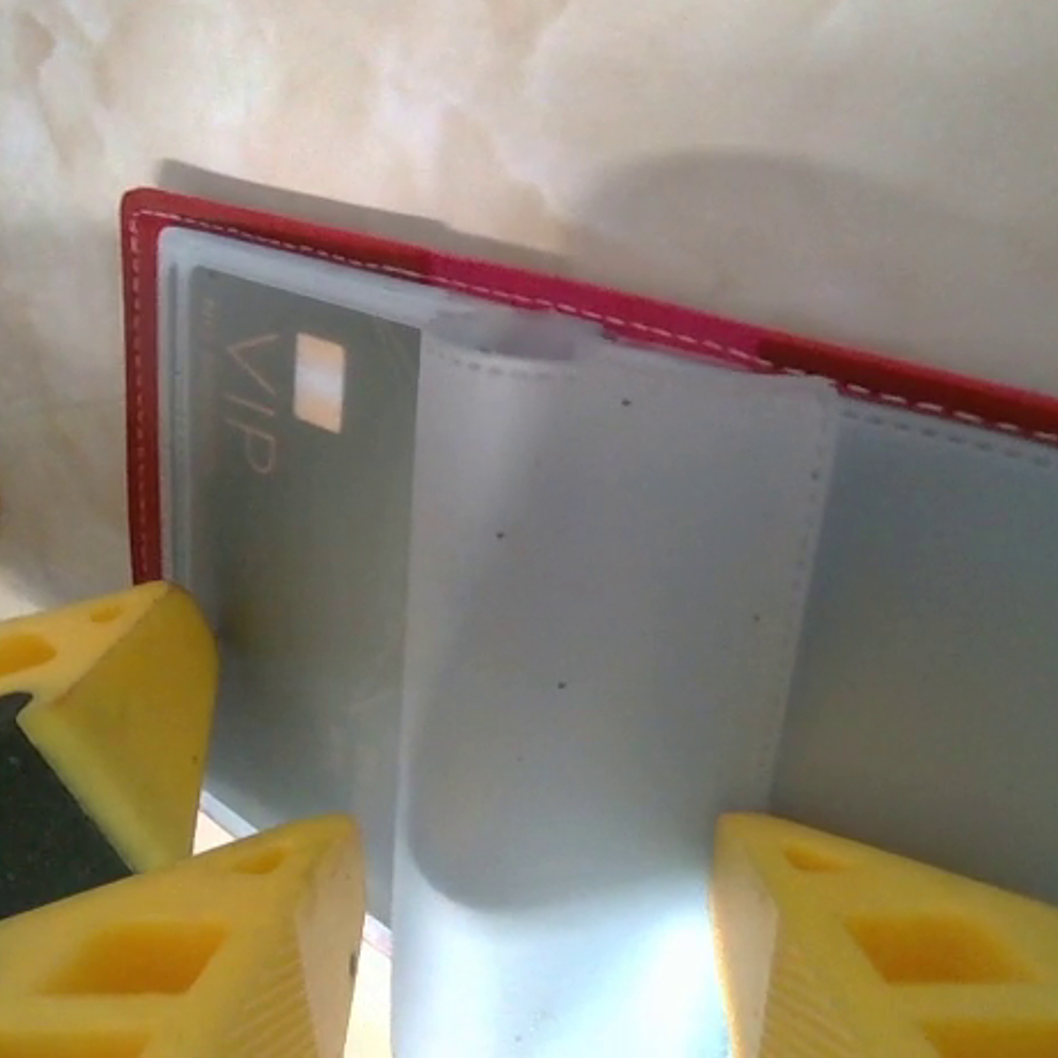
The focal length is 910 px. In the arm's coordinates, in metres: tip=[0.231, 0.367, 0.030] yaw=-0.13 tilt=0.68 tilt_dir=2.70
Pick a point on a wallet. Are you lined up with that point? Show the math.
Wallet: pixel (997, 678)
Spot straight below the gripper: (540, 854)
Offset right in the picture ≈ 0.038 m
Offset up in the picture ≈ 0.024 m
Picture right, in the arm's axes = (cos(yaw), sin(yaw)) = (cos(-0.13), sin(-0.13)) = (0.992, -0.130)
Picture up, in the arm's axes = (-sin(yaw), cos(yaw)) = (0.130, 0.992)
Move = offset right * picture right + offset up * picture up = 0.038 * (0.992, -0.130) + 0.024 * (0.130, 0.992) = (0.041, 0.019) m
New position = tip + move = (0.231, 0.367) + (0.041, 0.019) = (0.272, 0.386) m
Length of the move = sqrt(0.041^2 + 0.019^2) = 0.045 m
Lined up (within 0.02 m)? 0.045 >= 0.02, so no
